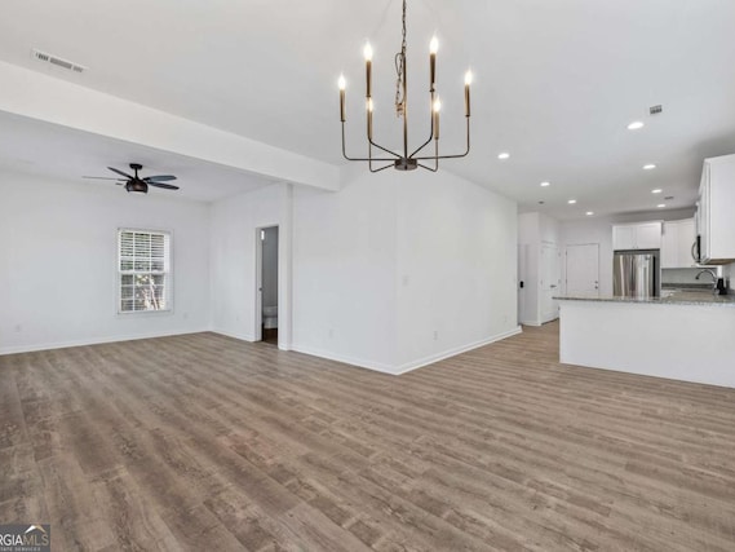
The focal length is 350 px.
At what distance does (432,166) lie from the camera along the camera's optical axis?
16.2 feet

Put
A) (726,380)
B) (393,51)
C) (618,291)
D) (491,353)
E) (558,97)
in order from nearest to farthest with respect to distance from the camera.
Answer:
1. (393,51)
2. (558,97)
3. (726,380)
4. (491,353)
5. (618,291)

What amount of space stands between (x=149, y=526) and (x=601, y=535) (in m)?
2.27

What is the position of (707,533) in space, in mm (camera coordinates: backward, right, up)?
(-1679, 1686, -1274)

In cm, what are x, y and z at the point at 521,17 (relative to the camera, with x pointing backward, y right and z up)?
(-209, 93, 156)

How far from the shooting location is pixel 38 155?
16.3 ft

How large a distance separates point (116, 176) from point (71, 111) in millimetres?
3380

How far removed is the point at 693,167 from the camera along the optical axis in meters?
4.92

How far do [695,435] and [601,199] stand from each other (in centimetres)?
559

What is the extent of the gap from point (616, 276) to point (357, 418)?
7775 millimetres

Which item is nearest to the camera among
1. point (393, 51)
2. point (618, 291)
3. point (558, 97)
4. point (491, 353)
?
point (393, 51)

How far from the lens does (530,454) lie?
2.45 metres

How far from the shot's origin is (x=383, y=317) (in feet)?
15.1

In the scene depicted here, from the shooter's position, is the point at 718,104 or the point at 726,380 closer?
the point at 718,104

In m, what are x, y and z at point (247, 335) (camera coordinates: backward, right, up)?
(-6.94, -2.32, -1.15)

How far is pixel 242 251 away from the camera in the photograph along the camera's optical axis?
7.12 meters

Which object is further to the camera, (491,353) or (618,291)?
(618,291)

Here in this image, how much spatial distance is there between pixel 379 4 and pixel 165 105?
2.35m

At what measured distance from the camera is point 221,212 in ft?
25.4

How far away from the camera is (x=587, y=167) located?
496cm

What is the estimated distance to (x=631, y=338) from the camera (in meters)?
4.39

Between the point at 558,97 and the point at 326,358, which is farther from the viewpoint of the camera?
the point at 326,358

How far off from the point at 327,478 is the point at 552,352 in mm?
4644
